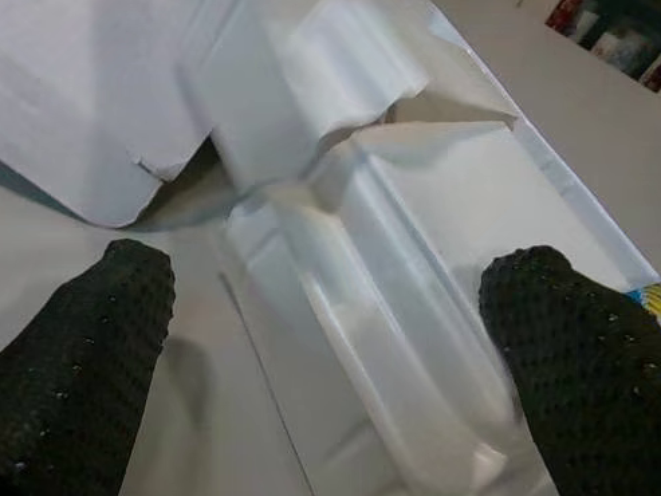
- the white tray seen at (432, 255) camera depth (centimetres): 9.7
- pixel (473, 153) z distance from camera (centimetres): 13.1
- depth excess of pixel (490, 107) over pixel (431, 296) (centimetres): 4.7
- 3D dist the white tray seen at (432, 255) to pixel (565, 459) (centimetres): 3.7
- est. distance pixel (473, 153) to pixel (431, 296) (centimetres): 5.1
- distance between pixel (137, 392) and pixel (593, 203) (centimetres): 12.9
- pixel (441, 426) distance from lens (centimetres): 9.4
